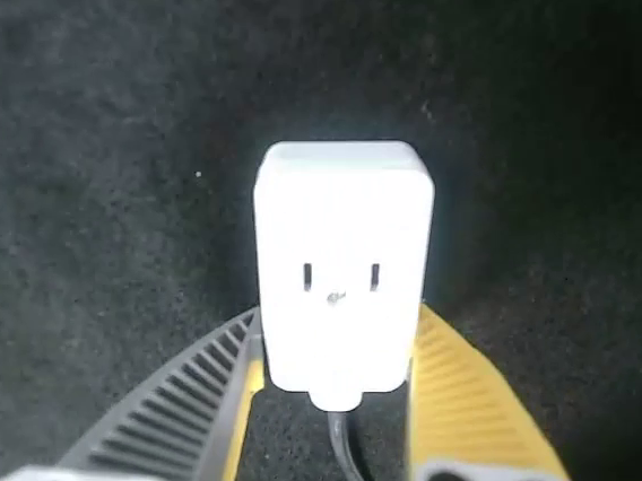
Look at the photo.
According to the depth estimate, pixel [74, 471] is 7.4 centimetres from the camera.
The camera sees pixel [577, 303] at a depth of 12.4 centimetres.
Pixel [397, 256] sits 9.4 centimetres from the camera.
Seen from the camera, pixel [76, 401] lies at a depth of 12.8 centimetres.
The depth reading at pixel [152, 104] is 9.7 centimetres.
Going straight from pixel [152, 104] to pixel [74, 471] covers 6.4 centimetres.
